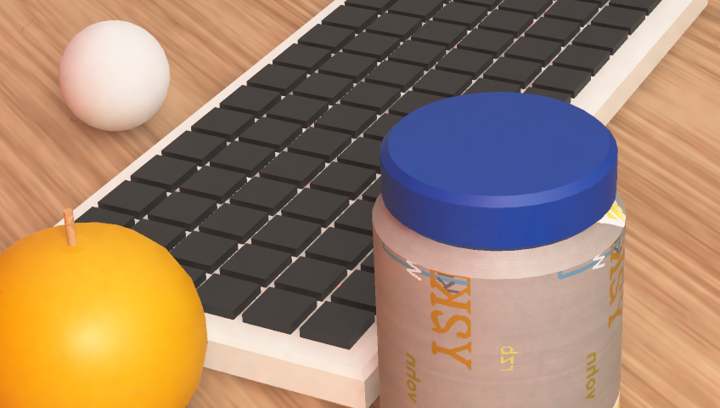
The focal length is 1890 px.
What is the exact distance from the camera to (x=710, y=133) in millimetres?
669

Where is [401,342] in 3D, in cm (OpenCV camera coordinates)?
(1.0, 3.5, 47.3)

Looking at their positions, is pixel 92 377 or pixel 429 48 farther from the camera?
pixel 429 48

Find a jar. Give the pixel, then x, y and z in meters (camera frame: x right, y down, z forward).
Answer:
(499,257), at (0.033, 0.013, 0.450)

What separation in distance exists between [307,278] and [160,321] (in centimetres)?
8.0

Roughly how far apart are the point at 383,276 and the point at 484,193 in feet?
0.136

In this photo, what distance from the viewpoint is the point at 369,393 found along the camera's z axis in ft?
1.739

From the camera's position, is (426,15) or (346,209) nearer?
(346,209)

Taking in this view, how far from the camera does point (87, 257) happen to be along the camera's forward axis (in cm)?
49.5

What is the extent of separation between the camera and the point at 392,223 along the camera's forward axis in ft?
1.529

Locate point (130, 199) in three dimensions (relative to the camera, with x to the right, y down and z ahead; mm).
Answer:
(-74, -2, 609)

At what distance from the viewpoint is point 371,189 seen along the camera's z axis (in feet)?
1.998

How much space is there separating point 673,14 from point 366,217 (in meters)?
0.193

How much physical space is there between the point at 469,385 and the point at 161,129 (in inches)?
10.01

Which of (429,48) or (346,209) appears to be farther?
(429,48)

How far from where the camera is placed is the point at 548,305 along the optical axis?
1.489ft

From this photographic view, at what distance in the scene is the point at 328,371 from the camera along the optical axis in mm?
530

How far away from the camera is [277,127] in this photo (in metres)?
0.649
